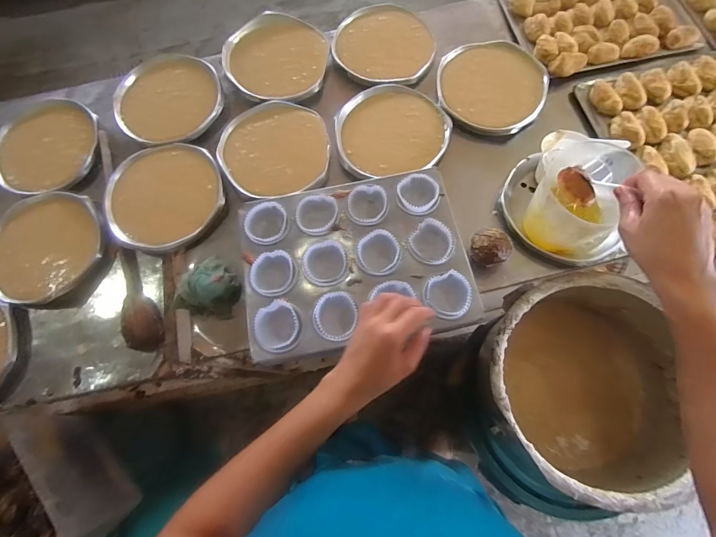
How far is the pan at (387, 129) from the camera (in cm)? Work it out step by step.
Opposite edges: (334, 129), (451, 129)
Real size ≈ 21.0 cm
Size in the image = 451 - 334 = 117 px
Focal length ≈ 370 px
Depth = focal length · real size / size in the image = 370 · 21.0 / 117 = 66.4 cm
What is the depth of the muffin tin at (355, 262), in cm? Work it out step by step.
Opposite edges: (243, 295), (466, 253)
Real size ≈ 34.9 cm
Size in the image = √((466 - 243)² + (295 - 253)²) = 227 px
Depth = focal length · real size / size in the image = 370 · 34.9 / 227 = 56.9 cm
